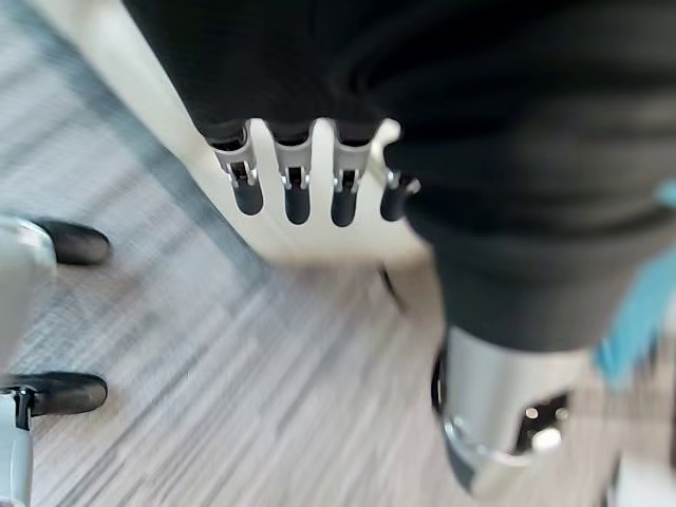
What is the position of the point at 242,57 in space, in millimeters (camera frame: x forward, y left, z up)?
(53, 17, 35)

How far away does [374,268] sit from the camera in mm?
893

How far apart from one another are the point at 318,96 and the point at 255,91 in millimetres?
12

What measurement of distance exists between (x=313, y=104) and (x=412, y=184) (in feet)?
0.250

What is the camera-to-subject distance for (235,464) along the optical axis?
0.681 m

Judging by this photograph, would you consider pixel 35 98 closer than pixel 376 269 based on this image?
Yes

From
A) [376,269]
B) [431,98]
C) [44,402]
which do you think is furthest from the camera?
[376,269]

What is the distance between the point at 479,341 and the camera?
65 millimetres

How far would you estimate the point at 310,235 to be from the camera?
0.520 m

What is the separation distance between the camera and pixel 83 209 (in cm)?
51.8

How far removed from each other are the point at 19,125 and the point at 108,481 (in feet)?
1.877

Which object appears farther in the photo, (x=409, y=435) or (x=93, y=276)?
(x=409, y=435)

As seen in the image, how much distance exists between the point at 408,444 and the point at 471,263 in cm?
113.8

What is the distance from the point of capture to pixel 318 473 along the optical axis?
2.673 feet

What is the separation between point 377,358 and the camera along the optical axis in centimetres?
92.5

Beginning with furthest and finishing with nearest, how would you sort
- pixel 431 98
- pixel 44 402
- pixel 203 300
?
1. pixel 203 300
2. pixel 44 402
3. pixel 431 98

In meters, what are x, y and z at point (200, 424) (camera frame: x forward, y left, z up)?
(0.637, 0.279, -0.292)

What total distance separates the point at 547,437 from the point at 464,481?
0.211 feet

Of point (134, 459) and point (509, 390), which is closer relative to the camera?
point (509, 390)

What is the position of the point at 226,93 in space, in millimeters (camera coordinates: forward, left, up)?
(64, 23, 35)

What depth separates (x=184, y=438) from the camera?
620 mm

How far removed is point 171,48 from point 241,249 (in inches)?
25.63

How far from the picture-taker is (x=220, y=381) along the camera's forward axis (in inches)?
25.86
